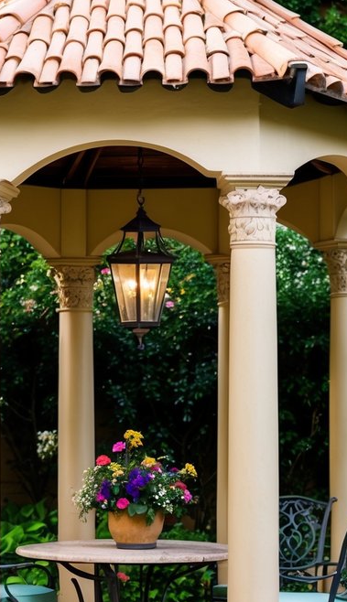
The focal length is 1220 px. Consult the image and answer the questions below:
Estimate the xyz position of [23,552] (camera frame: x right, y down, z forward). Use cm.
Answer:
(-104, 174, 841)

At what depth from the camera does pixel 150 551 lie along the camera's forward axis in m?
8.33

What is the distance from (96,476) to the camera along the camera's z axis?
28.0 feet

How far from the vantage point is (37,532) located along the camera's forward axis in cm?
1160

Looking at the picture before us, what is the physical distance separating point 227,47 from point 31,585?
13.4 ft

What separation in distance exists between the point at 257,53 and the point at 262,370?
1.90m

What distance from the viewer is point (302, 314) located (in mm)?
12113

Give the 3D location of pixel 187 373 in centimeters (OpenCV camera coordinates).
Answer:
(14, 74, 1239)

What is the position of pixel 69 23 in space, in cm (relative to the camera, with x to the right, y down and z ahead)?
(-67, -177, 780)

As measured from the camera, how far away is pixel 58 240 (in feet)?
35.2

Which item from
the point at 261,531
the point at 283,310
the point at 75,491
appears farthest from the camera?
the point at 283,310

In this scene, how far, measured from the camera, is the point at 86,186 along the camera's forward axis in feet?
35.1

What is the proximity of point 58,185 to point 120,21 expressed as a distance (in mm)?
3107

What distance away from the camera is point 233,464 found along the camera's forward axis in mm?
7391

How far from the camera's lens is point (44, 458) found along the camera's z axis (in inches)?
495

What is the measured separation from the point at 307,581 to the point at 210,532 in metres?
3.61

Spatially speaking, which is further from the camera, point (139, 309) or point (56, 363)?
point (56, 363)

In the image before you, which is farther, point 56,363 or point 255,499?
point 56,363

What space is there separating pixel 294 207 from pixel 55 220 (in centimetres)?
209

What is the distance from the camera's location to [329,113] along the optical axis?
7889 mm

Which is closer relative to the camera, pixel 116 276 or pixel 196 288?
pixel 116 276

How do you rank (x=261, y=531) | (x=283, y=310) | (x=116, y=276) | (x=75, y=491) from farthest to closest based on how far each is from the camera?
(x=283, y=310) → (x=75, y=491) → (x=116, y=276) → (x=261, y=531)

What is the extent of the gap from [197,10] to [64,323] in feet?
11.8
